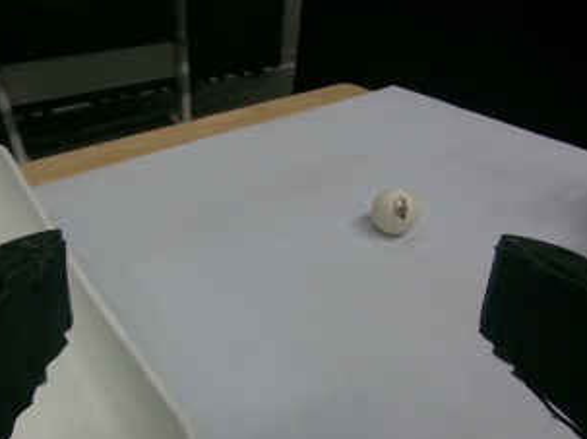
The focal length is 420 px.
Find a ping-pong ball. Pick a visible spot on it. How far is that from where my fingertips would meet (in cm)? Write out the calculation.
Where the fingertips would meet: pixel (272, 260), depth ≈ 11.4 cm
Ping-pong ball: pixel (394, 209), depth ≈ 35.2 cm
Forward = object depth - fingertip depth = 35.2 - 11.4 = 23.8 cm
Right of the fingertips ≈ 12.3 cm
Down from the fingertips ≈ -2.7 cm
Straight-line distance = sqrt(forward^2 + right^2 + down^2) = sqrt(23.8^2 + 12.3^2 + (-2.7)^2) = 26.9 cm
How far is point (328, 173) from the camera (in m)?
0.462
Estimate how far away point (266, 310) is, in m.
0.300
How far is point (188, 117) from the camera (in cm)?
208.1
